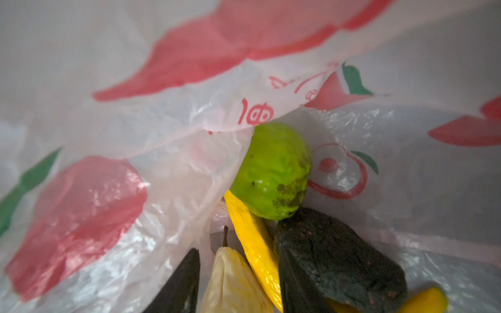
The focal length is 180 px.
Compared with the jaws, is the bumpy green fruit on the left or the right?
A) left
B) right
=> B)
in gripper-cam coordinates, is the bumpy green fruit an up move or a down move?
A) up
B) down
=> A)
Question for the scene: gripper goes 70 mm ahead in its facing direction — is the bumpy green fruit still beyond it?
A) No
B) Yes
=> A)
